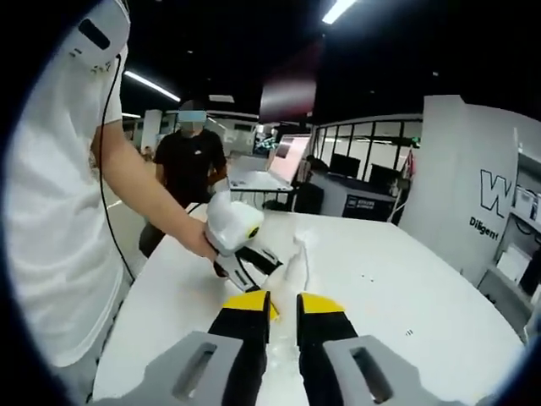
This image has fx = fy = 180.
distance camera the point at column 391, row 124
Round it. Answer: ~3.1 m
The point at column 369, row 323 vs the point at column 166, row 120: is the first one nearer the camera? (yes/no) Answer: Yes
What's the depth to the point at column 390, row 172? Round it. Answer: ~2.8 m
